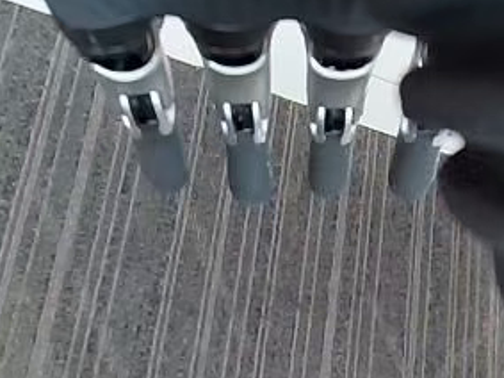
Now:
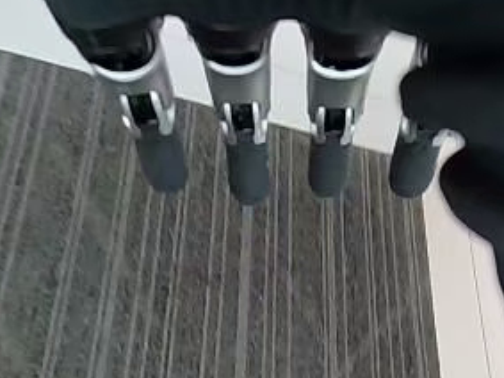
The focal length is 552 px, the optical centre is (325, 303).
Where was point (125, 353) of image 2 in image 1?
[219, 375]
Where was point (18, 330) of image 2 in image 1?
[124, 348]
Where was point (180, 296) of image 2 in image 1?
[272, 318]
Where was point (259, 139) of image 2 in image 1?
on the gripper
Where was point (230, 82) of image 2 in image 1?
on the gripper
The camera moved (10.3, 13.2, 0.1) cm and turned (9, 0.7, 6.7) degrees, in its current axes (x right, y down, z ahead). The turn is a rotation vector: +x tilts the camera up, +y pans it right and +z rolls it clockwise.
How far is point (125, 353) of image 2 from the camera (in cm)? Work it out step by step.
Match in image 1: (219, 375)
Lens distortion: small
Without the rotation = (219, 375) rotated by (-9, -0.7, -6.7) degrees = (223, 479)
Shift in y = 479 - 353 = 126 px
Pixels from centre = 479 - 303 = 176 px
Depth = (focal length × move down - pixels from centre × move ahead) / shift = (552 × 13.2 - 176 × 0.1) / 126 = (7286.4 - 17.6) / 126 = 7268.8 / 126 = 57.7 cm
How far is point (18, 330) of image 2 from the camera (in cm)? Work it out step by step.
Match in image 1: (124, 348)
Lens distortion: small
Without the rotation = (124, 348) rotated by (-9, -0.7, -6.7) degrees = (122, 462)
Shift in y = 462 - 330 = 132 px
Pixels from centre = 462 - 303 = 159 px
Depth = (focal length × move down - pixels from centre × move ahead) / shift = (552 × 13.2 - 159 × 0.1) / 132 = (7286.4 - 15.9) / 132 = 7270.5 / 132 = 55.1 cm
